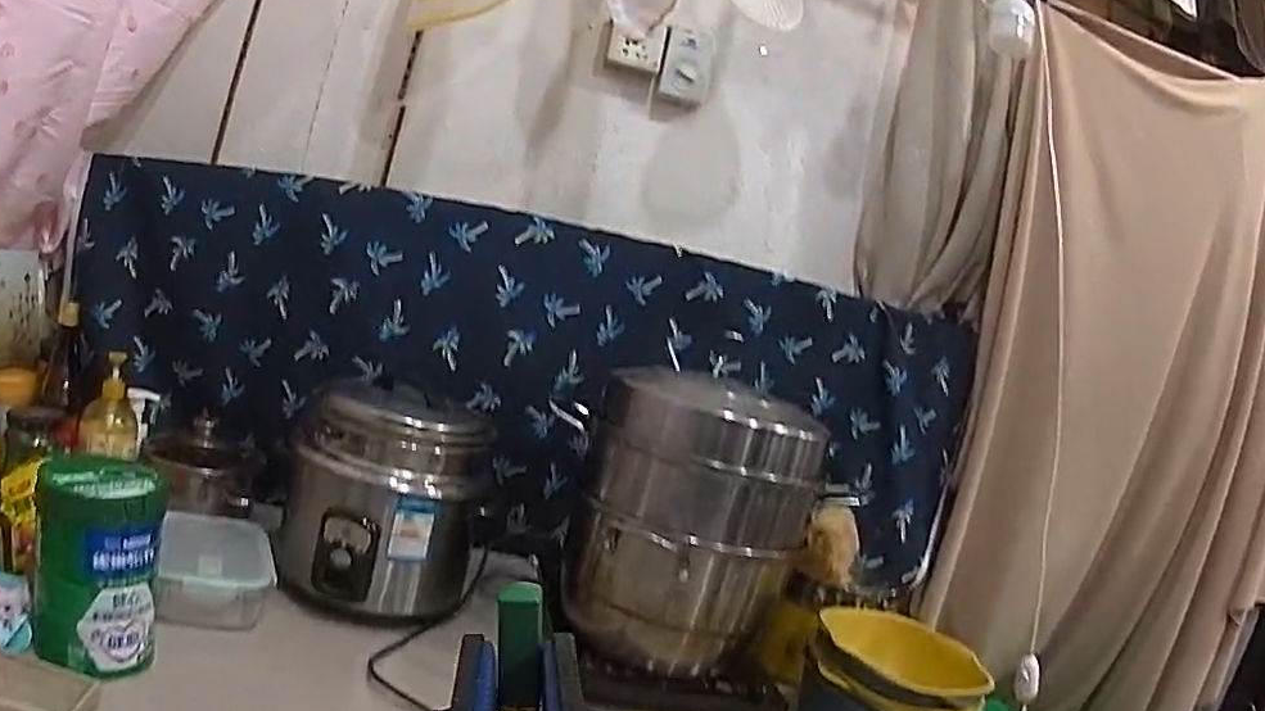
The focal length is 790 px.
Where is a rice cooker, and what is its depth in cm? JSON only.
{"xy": [388, 516], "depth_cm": 87.8}
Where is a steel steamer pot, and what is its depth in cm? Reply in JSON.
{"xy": [696, 516], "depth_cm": 81.3}
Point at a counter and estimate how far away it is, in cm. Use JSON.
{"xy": [285, 683], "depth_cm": 74.2}
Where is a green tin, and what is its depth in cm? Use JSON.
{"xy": [99, 567], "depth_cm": 61.4}
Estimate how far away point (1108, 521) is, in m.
1.06
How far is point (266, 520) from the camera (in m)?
1.08
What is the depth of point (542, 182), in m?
1.20
